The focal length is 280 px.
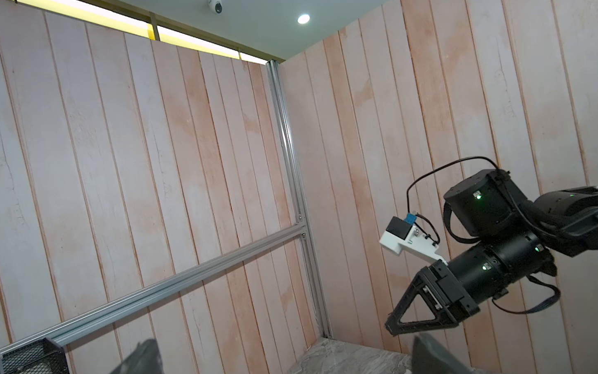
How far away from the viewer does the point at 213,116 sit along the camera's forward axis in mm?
774

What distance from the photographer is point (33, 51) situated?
48.1cm

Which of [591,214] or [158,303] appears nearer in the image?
[591,214]

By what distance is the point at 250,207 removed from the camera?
825 millimetres

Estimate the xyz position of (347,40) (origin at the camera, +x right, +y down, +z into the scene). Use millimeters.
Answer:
(143, -408, 834)

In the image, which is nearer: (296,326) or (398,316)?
(398,316)

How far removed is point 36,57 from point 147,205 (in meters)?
0.32

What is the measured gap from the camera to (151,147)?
0.62m

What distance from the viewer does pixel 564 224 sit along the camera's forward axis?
12.49 inches

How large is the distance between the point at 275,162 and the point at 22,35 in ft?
2.12

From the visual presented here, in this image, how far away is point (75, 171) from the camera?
50.4cm

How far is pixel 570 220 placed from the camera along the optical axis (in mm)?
316

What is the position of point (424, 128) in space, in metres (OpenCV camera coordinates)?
(0.330, -0.143, 0.747)

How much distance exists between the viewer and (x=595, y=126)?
0.57 meters

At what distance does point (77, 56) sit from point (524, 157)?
0.97 metres

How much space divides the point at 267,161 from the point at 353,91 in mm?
335

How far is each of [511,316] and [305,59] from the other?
87.0 centimetres

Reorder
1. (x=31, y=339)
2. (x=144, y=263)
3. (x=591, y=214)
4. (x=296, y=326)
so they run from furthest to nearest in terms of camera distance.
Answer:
(x=296, y=326)
(x=144, y=263)
(x=31, y=339)
(x=591, y=214)

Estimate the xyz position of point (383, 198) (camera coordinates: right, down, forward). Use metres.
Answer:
(0.245, 0.033, 0.827)

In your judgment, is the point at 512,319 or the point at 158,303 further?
the point at 512,319

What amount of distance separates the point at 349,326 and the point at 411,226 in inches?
25.88

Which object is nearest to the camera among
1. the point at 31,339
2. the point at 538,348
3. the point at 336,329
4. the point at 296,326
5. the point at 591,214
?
the point at 591,214

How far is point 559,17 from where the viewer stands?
22.87 inches
